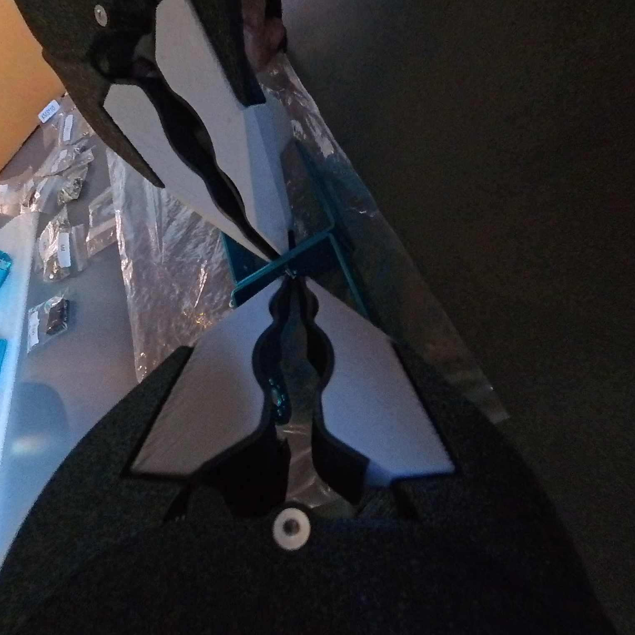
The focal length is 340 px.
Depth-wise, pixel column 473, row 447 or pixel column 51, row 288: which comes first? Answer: Between pixel column 51, row 288 and pixel column 473, row 447, the nearer to the camera turns out to be pixel column 473, row 447.
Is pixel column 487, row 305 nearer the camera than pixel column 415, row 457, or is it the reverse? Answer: Of pixel column 415, row 457 and pixel column 487, row 305, the one nearer the lens is pixel column 415, row 457.
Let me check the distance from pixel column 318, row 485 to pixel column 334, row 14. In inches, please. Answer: A string stretched from pixel column 318, row 485 to pixel column 334, row 14 would measure 10.6 inches.
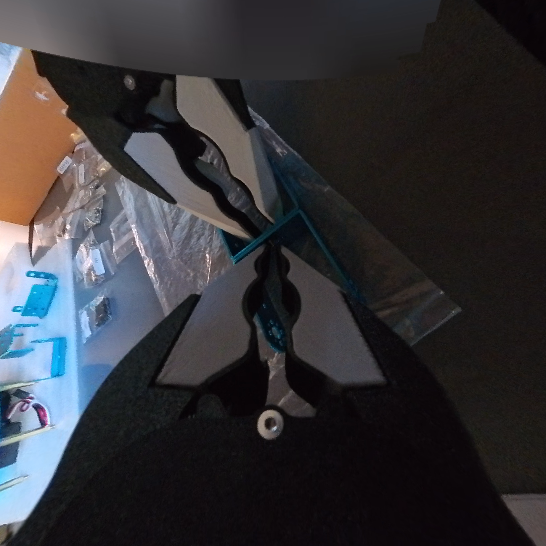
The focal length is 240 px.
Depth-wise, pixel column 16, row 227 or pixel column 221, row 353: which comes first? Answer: Between pixel column 221, row 353 and pixel column 16, row 227, the nearer to the camera turns out to be pixel column 221, row 353.
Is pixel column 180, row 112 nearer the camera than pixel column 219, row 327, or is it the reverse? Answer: Of pixel column 219, row 327 and pixel column 180, row 112, the one nearer the lens is pixel column 219, row 327.
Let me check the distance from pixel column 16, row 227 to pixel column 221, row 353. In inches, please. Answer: A string stretched from pixel column 16, row 227 to pixel column 221, row 353 would measure 24.2 inches.
